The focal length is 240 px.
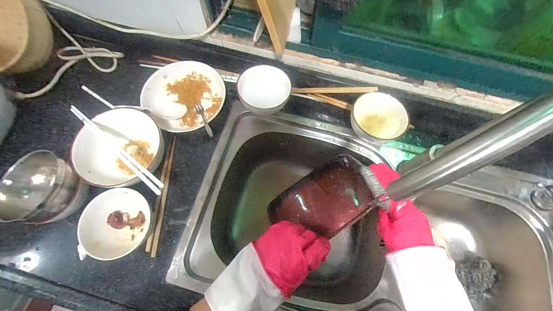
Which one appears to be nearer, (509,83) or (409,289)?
(409,289)

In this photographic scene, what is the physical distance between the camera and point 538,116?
174 millimetres

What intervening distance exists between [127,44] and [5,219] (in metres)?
0.433

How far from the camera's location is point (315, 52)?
1.594ft

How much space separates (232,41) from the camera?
50.4 centimetres

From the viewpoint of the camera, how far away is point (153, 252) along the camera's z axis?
16.58 inches

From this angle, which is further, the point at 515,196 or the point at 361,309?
the point at 515,196

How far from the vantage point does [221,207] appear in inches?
20.27

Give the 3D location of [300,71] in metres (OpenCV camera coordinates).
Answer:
(0.052, -0.182, 0.514)

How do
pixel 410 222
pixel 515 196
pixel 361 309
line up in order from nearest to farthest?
pixel 410 222
pixel 361 309
pixel 515 196

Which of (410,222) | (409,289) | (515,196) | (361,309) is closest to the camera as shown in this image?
(409,289)

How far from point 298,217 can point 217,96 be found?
31.9cm

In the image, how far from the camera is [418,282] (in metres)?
0.325

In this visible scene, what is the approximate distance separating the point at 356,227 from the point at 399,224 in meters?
0.243

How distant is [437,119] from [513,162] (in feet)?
0.630

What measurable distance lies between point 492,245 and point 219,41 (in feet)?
2.560

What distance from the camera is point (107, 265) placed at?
415 mm

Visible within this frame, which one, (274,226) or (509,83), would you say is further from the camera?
(509,83)

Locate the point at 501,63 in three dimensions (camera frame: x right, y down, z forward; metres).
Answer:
(0.397, -0.162, 0.419)

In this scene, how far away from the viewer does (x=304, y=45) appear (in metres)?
0.479

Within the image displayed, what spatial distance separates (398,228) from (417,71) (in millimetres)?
306

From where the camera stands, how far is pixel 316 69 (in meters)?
0.498

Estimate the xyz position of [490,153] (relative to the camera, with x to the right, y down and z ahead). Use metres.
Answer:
(0.162, -0.001, 0.179)
